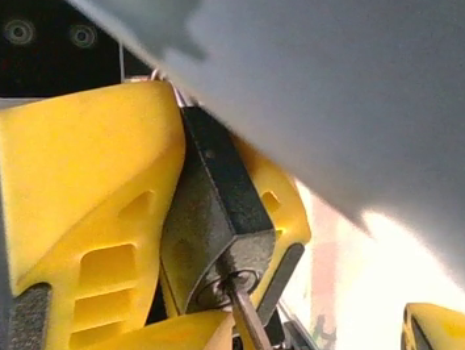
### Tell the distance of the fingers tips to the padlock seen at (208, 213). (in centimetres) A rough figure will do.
3 centimetres

